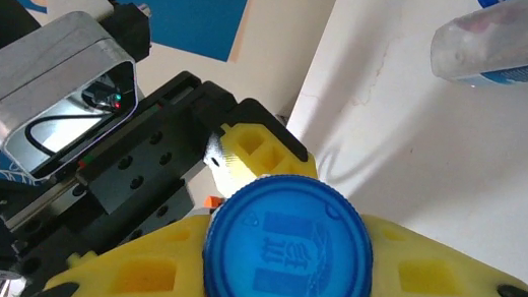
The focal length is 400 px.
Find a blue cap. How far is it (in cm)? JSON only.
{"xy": [288, 256], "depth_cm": 7.5}
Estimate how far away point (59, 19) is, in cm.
11.8
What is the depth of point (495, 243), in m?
0.301
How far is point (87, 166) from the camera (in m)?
0.157
